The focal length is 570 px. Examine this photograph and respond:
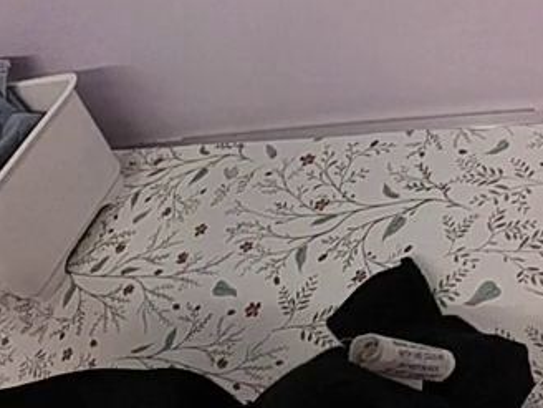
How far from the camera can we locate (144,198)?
72.9 centimetres

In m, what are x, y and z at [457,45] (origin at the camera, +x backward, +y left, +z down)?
(-0.530, -0.187, -0.157)

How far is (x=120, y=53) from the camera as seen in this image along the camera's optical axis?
0.706m

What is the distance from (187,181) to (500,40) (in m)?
0.412

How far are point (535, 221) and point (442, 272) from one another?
95mm

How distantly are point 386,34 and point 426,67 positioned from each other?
0.056 metres

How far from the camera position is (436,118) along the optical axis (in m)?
0.596

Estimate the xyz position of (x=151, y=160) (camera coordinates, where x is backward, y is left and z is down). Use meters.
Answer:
(-0.780, 0.169, -0.061)

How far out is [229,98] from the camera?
704mm

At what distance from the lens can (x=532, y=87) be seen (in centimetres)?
53.5

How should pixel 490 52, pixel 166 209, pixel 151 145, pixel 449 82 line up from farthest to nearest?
pixel 151 145
pixel 166 209
pixel 449 82
pixel 490 52

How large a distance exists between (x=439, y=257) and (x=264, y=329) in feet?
0.566

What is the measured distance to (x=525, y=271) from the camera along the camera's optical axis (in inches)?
17.15

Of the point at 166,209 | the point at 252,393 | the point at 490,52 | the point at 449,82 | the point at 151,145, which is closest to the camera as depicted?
the point at 252,393

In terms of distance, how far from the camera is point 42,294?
0.696 metres

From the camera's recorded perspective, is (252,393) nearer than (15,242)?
Yes

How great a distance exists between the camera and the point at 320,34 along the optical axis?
577 mm

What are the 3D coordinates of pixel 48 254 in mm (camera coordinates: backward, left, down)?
(-667, 277, 65)

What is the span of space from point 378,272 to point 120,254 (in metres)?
0.330

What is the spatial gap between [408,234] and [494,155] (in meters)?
0.121

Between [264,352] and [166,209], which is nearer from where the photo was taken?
[264,352]

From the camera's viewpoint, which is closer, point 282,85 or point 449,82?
point 449,82

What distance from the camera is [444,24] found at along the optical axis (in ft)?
1.691
